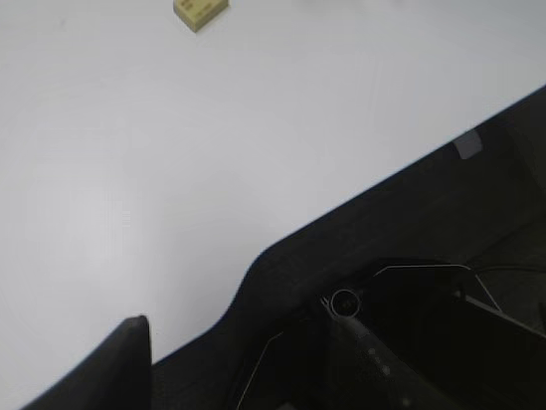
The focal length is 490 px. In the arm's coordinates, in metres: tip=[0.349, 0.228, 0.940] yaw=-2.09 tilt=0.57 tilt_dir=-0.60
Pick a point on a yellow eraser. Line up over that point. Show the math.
Yellow eraser: at (198, 19)
Spot straight below the gripper: (218, 332)
Gap right in the picture ≈ -0.015 m
Gap up in the picture ≈ 0.199 m
Picture right, in the arm's axes = (cos(yaw), sin(yaw)) = (cos(-2.09), sin(-2.09)) = (-0.496, -0.868)
Picture up, in the arm's axes = (-sin(yaw), cos(yaw)) = (0.868, -0.496)
Move = gap right × picture right + gap up × picture up = -0.015 × (-0.496, -0.868) + 0.199 × (0.868, -0.496) = (0.180, -0.086) m
Goal = tip + move = (0.349, 0.228) + (0.180, -0.086) = (0.529, 0.142) m
Length of the move = √(0.180² + (-0.086)²) = 0.199 m
Lined up to begin with (within 0.02 m)? 0.199 ≥ 0.02, so no
